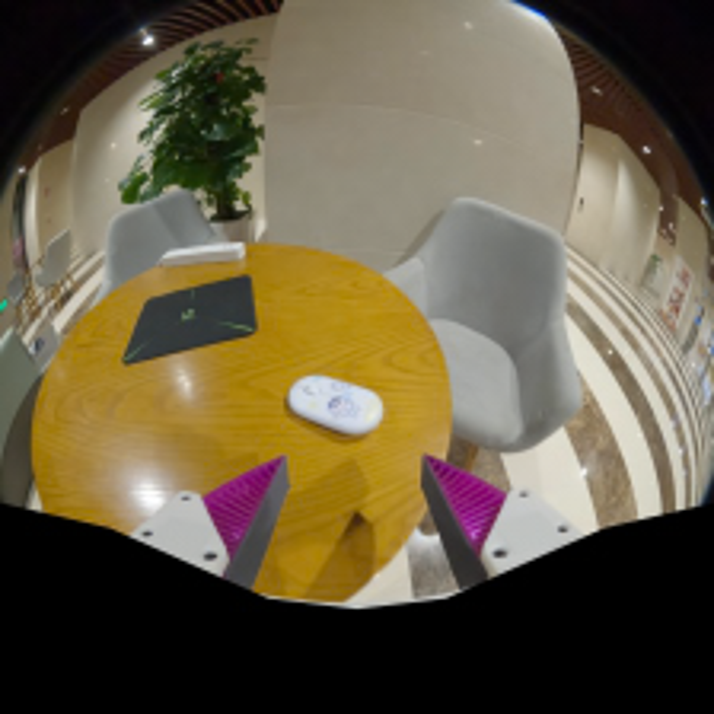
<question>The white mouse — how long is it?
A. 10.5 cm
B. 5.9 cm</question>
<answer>A</answer>
